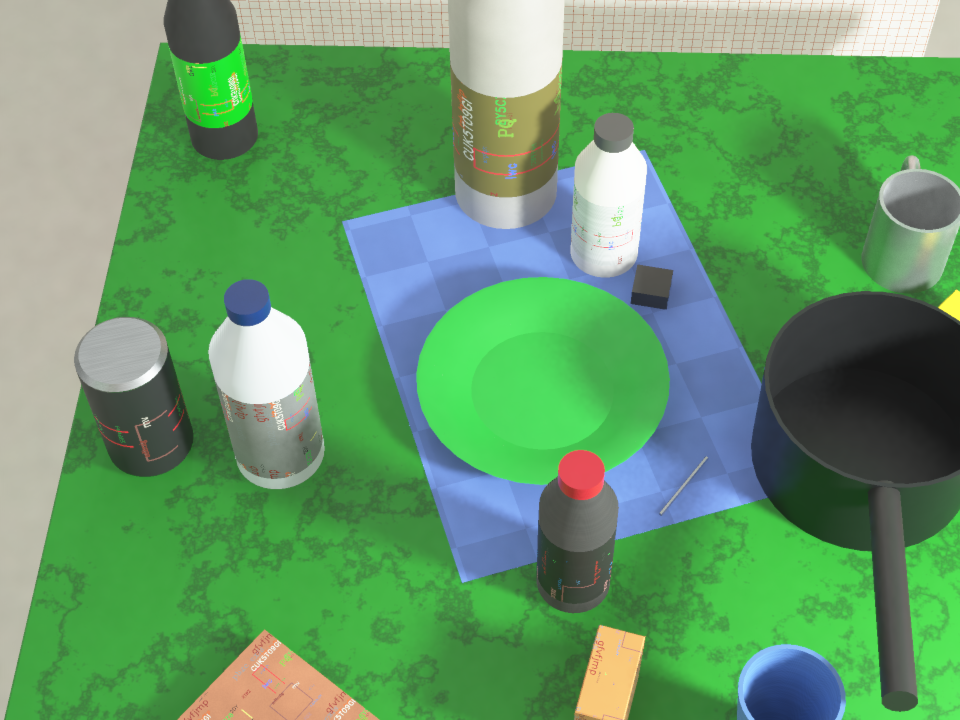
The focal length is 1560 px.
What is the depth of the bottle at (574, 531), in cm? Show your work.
True size ~ 5.1 cm
Edge pixels: (538, 529), (615, 534)
Apparent size = sqrt((615 - 538)**2 + (534 - 529)**2) = 77 px
Depth = focal length * true size / apparent size = 1560 * 5.1 / 77 = 103.3 cm
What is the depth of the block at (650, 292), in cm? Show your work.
True size ~ 3.3 cm
Edge pixels: (648, 306), (654, 267)
Apparent size = sqrt((654 - 648)**2 + (306 - 267)**2) = 39 px
Depth = focal length * true size / apparent size = 1560 * 3.3 / 39 = 132.0 cm
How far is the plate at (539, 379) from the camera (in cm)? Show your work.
True size ~ 19.4 cm
Edge pixels: (421, 405), (663, 353)
Apparent size = sqrt((663 - 421)**2 + (405 - 353)**2) = 248 px
Depth = focal length * true size / apparent size = 1560 * 19.4 / 248 = 122.0 cm
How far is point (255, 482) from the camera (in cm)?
118.0
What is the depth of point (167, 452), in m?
1.168
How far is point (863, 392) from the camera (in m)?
1.220
